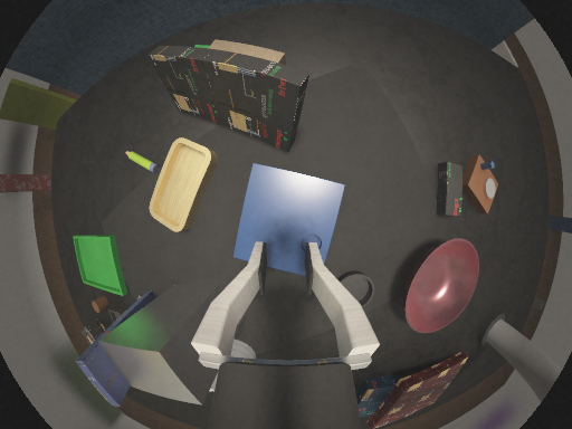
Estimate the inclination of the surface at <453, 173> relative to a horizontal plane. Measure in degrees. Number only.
2
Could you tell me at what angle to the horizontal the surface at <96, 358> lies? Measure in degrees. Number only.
71
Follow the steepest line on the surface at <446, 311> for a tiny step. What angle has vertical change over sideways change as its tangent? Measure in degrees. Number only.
60
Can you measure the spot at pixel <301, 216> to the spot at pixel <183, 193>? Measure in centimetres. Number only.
16
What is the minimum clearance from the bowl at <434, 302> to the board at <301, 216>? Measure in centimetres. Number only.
11
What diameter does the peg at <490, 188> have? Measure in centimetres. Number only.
3
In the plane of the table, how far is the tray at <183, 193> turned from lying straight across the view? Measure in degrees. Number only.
64
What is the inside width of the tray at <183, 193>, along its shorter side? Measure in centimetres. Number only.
5
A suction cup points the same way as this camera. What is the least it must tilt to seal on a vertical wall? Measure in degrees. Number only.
84
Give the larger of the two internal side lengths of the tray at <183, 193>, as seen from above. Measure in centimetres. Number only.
10
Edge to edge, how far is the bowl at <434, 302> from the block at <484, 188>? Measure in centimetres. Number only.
8
